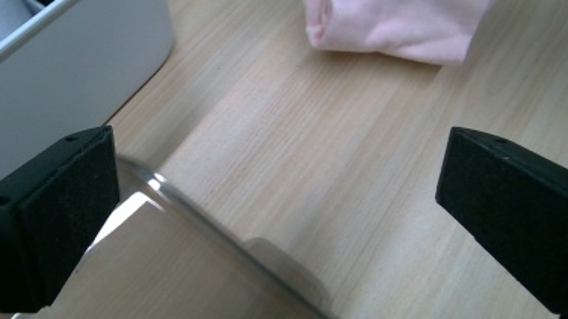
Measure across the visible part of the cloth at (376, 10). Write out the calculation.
Actual span ≈ 9.0 cm
Endpoints: (305, 10), (485, 10)
Span in the image = 485 − 305 = 180 px
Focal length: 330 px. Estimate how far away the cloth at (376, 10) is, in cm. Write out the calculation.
Distance = focal length × actual span ÷ span in the image = 330 × 9.0 ÷ 180 = 16.5 cm
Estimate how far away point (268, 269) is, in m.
0.149
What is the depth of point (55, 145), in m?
0.076
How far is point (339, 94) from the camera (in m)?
0.188
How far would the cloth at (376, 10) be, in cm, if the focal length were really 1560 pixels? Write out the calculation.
Distance = focal length × actual span ÷ span in the image = 1560 × 9.0 ÷ 180 = 78.0 cm
